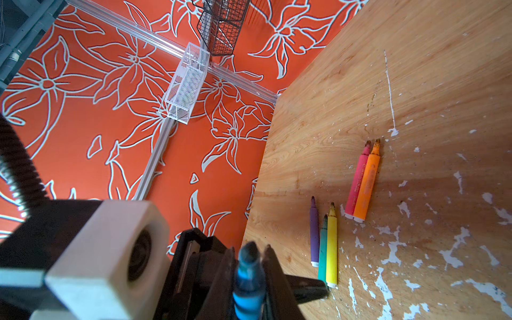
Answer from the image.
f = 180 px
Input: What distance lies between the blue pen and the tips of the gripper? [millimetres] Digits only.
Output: 28
